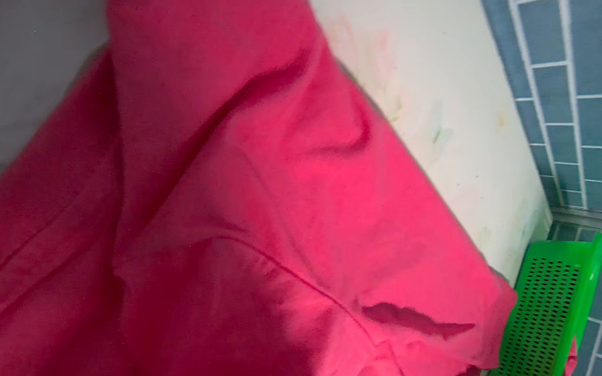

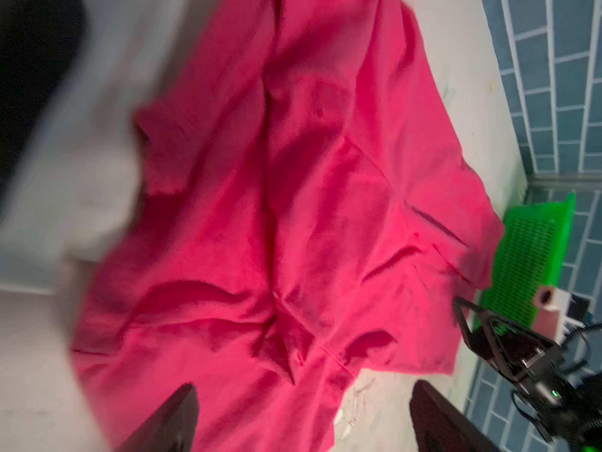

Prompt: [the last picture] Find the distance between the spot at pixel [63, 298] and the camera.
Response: 9.9 centimeters

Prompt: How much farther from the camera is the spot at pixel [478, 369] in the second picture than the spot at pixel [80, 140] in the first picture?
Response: 57.6 centimeters

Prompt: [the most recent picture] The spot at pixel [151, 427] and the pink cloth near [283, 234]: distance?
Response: 9.4 centimeters

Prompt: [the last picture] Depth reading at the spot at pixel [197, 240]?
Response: 12.4 centimeters

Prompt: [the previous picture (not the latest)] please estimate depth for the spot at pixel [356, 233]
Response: 20.1 centimeters

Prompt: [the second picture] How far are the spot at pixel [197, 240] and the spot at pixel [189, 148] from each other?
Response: 4.0 centimeters

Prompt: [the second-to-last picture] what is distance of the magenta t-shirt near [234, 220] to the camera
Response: 13.1 centimeters

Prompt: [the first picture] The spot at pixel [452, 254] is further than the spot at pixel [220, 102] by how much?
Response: 16.5 centimeters

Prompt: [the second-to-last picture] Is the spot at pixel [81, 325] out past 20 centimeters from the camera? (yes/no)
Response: no

